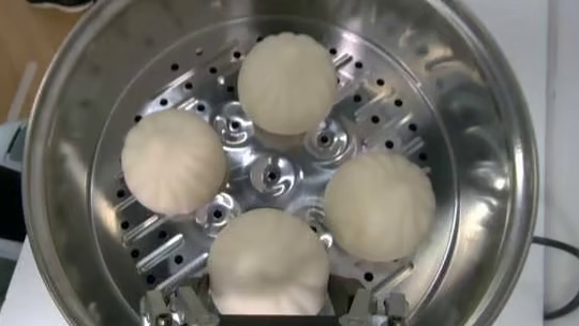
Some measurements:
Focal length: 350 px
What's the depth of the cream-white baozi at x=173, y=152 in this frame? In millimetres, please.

Its depth is about 227 mm.

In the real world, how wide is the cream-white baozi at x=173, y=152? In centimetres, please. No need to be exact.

I'd say 7 cm.

